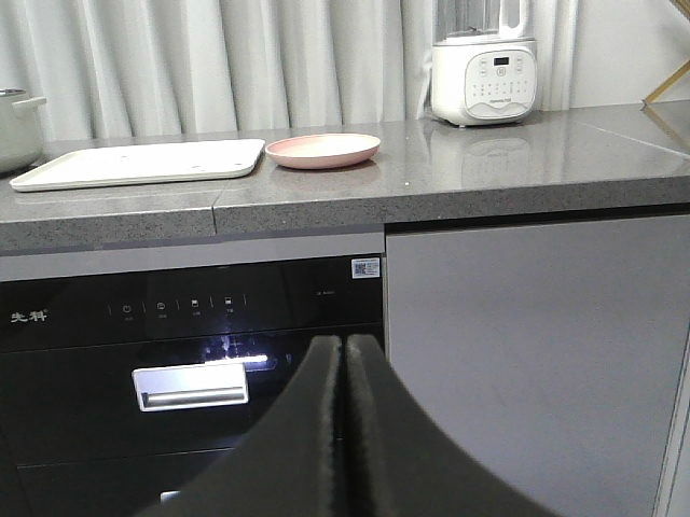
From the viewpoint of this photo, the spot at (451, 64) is 109.8 cm away.
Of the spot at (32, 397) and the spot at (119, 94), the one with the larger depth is the spot at (119, 94).
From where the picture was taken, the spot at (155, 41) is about 124.6 cm away.
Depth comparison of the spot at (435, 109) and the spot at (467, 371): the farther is the spot at (435, 109).
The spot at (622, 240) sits 76.4 cm from the camera.
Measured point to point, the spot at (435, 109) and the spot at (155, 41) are 66.2 cm apart.
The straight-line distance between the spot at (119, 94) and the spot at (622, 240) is 113.5 cm.
